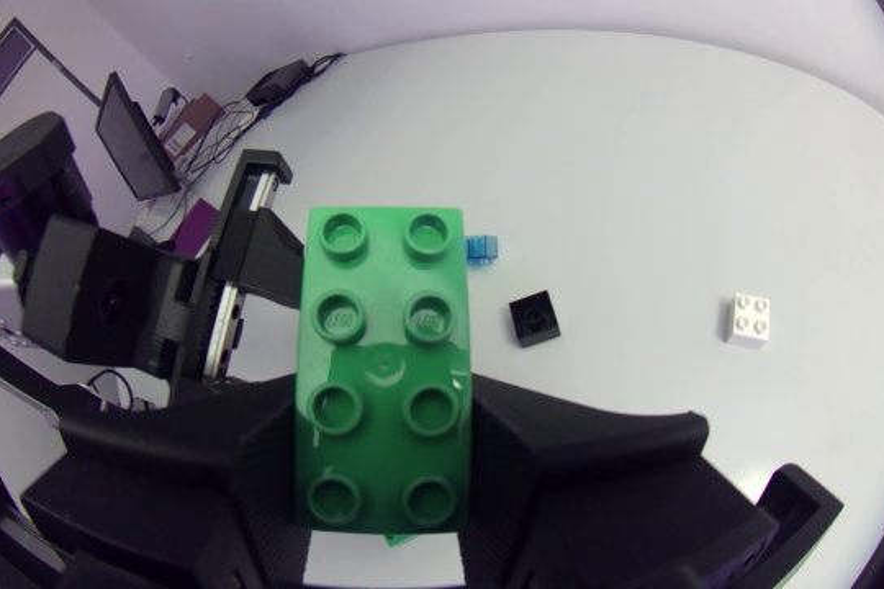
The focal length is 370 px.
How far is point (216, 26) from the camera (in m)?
1.084
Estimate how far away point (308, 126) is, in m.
0.714
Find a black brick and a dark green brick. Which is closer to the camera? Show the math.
Black brick: at (536, 316), depth ≈ 25.4 cm
Dark green brick: at (380, 385), depth ≈ 7.8 cm
Depths: 7.8 < 25.4
Closer: dark green brick
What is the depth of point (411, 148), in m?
0.476
